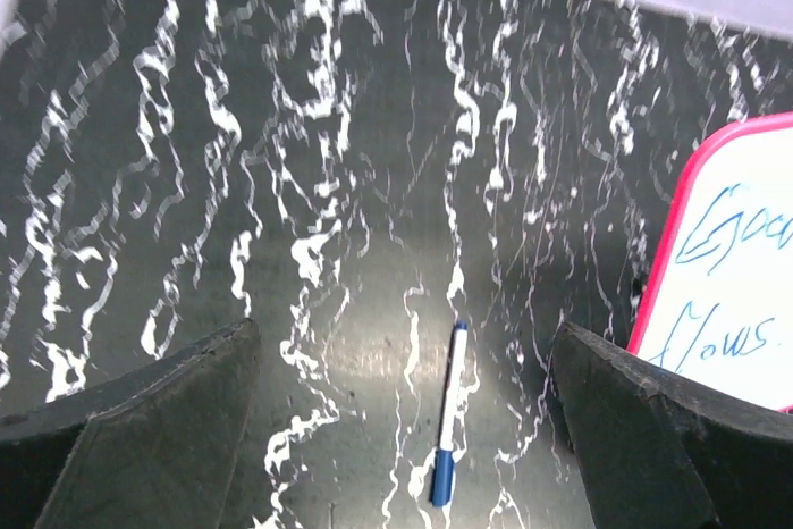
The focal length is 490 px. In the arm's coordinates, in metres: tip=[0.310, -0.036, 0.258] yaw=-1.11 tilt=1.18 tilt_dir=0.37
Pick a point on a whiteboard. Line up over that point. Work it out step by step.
Whiteboard: pixel (770, 321)
Going straight down, the gripper lands at: (334, 385)
Gap right in the picture: about 0.283 m
Gap up in the picture: about 0.039 m
Picture right, in the arm's axes = (cos(yaw), sin(yaw)) = (cos(-1.11), sin(-1.11)) = (0.445, -0.896)
Picture up, in the arm's axes = (-sin(yaw), cos(yaw)) = (0.896, 0.445)
Move = gap right * picture right + gap up * picture up = 0.283 * (0.445, -0.896) + 0.039 * (0.896, 0.445) = (0.161, -0.236) m
Target = tip + move = (0.310, -0.036) + (0.161, -0.236) = (0.471, -0.272) m
Distance to move = sqrt(0.161^2 + (-0.236)^2) = 0.286 m
Lined up before the move (within 0.02 m)? 0.286 >= 0.02, so no
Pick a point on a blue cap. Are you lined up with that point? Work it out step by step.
Blue cap: pixel (444, 455)
Going straight down, the gripper lands at: (334, 385)
Gap right in the picture: about 0.086 m
Gap up in the picture: about -0.052 m
Picture right, in the arm's axes = (cos(yaw), sin(yaw)) = (cos(-1.11), sin(-1.11)) = (0.445, -0.896)
Picture up, in the arm's axes = (-sin(yaw), cos(yaw)) = (0.896, 0.445)
Move = gap right * picture right + gap up * picture up = 0.086 * (0.445, -0.896) + (-0.052) * (0.896, 0.445) = (-0.008, -0.100) m
Target = tip + move = (0.310, -0.036) + (-0.008, -0.100) = (0.302, -0.136) m
Distance to move = sqrt((-0.008)^2 + (-0.100)^2) = 0.100 m
Lined up (within 0.02 m)? 0.100 >= 0.02, so no
